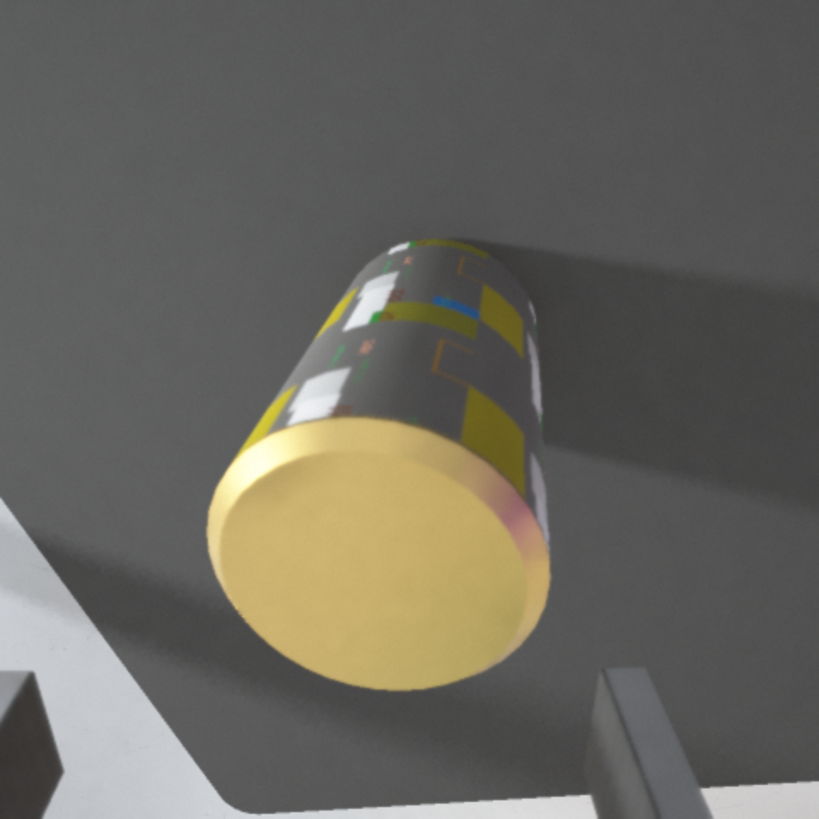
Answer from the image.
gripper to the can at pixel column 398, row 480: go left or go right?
In the photo, the can at pixel column 398, row 480 is found to the right of the gripper.

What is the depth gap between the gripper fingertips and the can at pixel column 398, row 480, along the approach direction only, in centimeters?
Only counting the approach direction, the can at pixel column 398, row 480 is forward of the fingertip plane by 2.7 centimeters.

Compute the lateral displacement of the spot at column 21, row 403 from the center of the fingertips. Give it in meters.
Seen from the wrist camera, the spot at column 21, row 403 is offset from the fingertips by 0.139 meters to the left.

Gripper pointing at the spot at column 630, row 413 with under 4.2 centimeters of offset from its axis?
No

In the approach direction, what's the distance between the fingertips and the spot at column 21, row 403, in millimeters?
Along the gripper's pointing direction, the spot at column 21, row 403 lies ahead of the fingertips by 182 millimeters.

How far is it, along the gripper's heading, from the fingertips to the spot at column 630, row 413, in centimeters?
Looking down the gripper's axis, the fingertips are behind the spot at column 630, row 413 by 14.0 centimeters.

